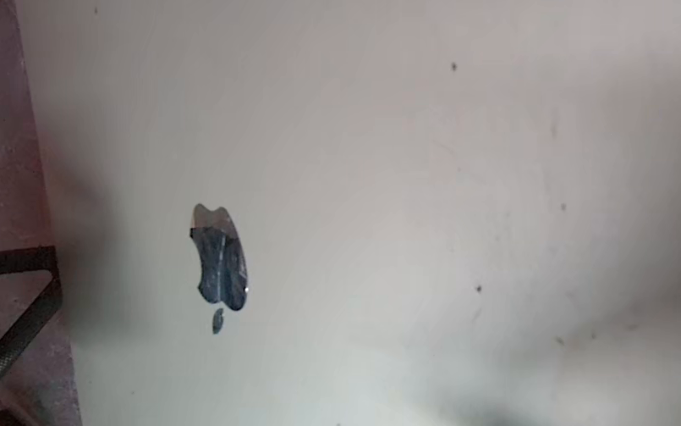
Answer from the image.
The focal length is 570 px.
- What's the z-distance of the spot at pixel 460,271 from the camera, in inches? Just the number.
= 4
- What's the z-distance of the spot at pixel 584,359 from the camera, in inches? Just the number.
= 4
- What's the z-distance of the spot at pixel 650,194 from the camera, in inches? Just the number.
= 3
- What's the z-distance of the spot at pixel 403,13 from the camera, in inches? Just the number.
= 5
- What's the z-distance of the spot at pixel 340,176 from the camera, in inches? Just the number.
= 5
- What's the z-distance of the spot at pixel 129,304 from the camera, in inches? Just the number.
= 10
